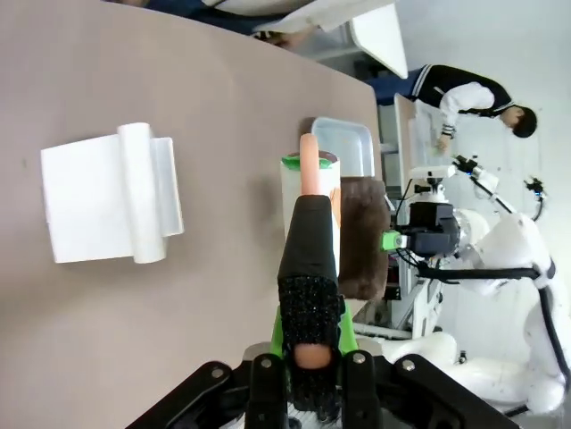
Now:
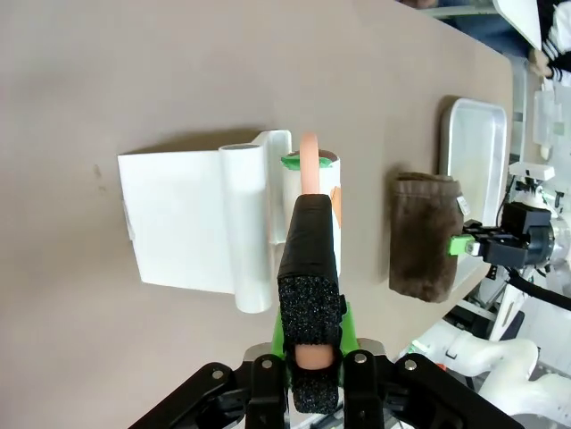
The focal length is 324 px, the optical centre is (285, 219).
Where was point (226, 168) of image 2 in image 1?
[124, 143]
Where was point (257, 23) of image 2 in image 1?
[144, 58]
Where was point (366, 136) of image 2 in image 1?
[236, 148]
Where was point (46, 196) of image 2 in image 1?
out of view
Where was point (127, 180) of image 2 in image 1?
[47, 170]
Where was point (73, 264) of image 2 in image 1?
[1, 244]
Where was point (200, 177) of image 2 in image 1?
[103, 157]
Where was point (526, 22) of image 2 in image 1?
[389, 53]
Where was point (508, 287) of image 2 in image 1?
[417, 303]
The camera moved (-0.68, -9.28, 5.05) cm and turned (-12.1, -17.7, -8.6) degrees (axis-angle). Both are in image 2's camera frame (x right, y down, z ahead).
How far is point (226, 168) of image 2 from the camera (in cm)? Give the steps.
Same point in image 1: (124, 143)
Lens distortion: too large to triangulate
Depth ~ 17.8 cm
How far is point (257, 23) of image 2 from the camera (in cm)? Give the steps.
Same point in image 1: (144, 58)
Lens distortion: too large to triangulate
Depth ~ 24.3 cm
